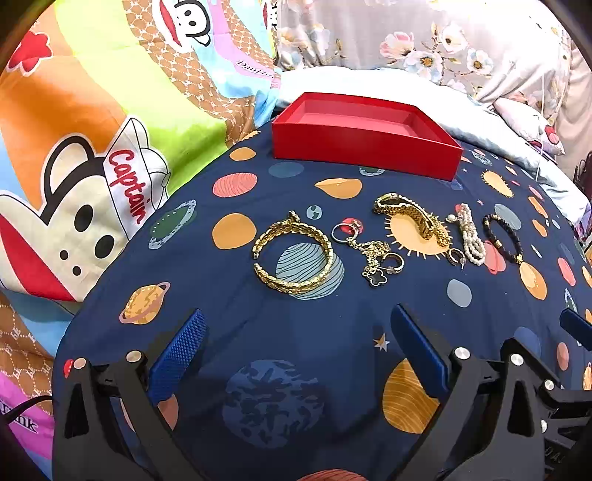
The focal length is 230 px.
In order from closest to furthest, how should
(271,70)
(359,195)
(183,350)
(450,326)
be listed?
(183,350) < (450,326) < (359,195) < (271,70)

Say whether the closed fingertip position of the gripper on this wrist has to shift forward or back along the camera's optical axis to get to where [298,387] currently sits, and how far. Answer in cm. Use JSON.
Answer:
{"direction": "back", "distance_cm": 3.0}

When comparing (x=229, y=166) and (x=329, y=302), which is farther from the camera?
(x=229, y=166)

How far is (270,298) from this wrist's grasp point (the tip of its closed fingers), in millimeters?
18

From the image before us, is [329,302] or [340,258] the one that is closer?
[329,302]

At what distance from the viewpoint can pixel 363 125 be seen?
0.38 meters

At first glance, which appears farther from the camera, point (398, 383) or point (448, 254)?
point (448, 254)

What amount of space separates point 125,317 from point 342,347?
5.78 inches

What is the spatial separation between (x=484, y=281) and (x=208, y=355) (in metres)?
0.21

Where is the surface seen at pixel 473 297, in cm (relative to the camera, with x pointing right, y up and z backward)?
(13.5, -4.3, -13.1)

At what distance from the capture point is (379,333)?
121 millimetres

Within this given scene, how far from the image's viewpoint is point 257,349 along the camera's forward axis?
11.6cm

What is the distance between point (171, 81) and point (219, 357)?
36.8 centimetres

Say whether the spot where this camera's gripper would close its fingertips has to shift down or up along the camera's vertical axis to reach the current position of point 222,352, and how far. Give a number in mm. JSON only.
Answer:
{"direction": "down", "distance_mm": 28}

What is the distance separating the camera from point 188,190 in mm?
233

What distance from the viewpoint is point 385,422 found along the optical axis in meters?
0.08

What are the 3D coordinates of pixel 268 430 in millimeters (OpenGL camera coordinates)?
(-14, -93, -82)

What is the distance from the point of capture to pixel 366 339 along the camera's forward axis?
0.390ft

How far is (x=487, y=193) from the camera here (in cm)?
22.9

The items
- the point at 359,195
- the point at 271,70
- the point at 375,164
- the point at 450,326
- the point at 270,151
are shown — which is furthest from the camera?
the point at 271,70

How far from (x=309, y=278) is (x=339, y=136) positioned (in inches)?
6.85

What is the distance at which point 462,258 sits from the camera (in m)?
0.16

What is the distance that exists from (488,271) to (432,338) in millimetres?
137

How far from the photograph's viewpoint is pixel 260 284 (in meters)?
0.15

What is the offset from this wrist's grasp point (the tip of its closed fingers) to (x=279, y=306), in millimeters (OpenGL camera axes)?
(-10, -6, -5)

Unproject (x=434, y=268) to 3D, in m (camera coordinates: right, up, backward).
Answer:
(0.107, -0.021, -0.153)

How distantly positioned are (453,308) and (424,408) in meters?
0.07
